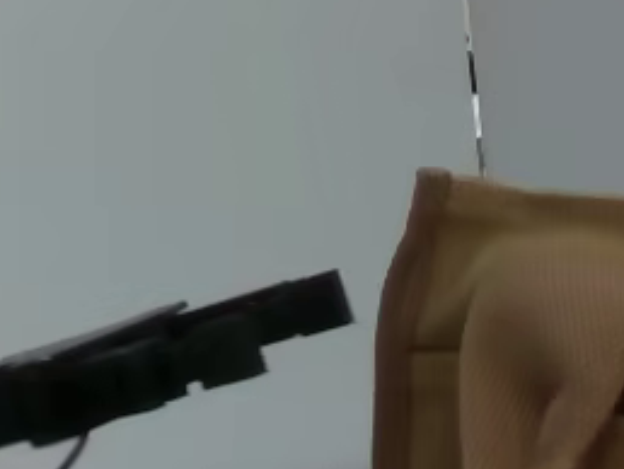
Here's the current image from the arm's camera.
Query: Depth of the spot at pixel (105, 242) from the viewer? [m] Round it.
Result: 0.92m
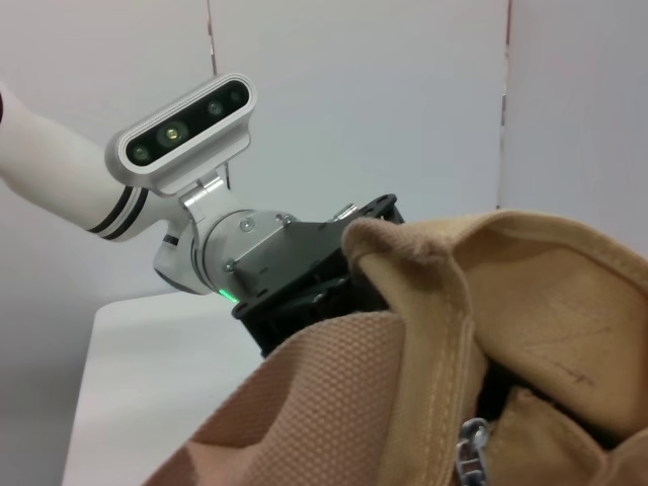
Query: Depth of the spot at pixel (466, 210) from the viewer? [m] Round it.
Result: 0.91m
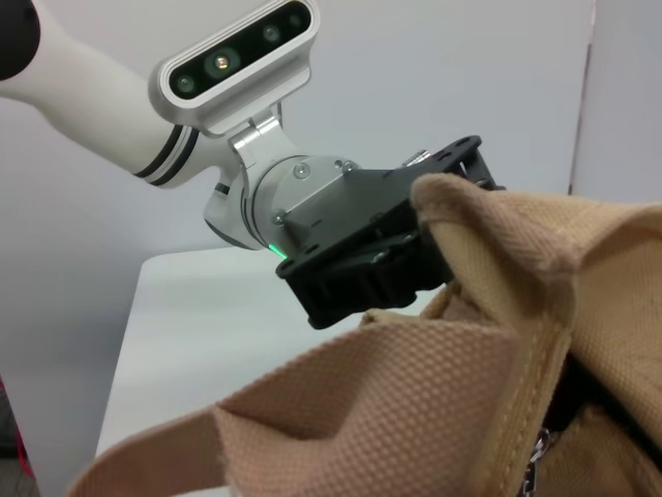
Query: Depth of the spot at pixel (183, 378) from the viewer? [m] Round it.
Result: 0.57m
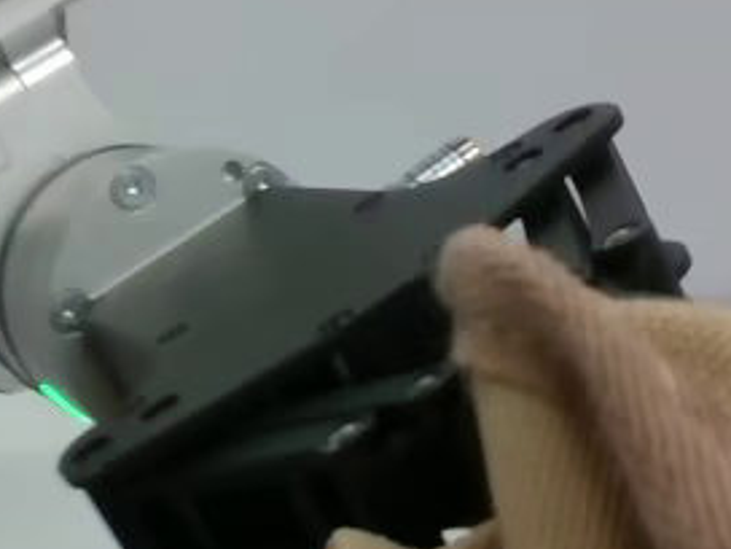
Query: Depth of the spot at pixel (339, 33) from the viewer? [m] Round it.
Result: 0.78m
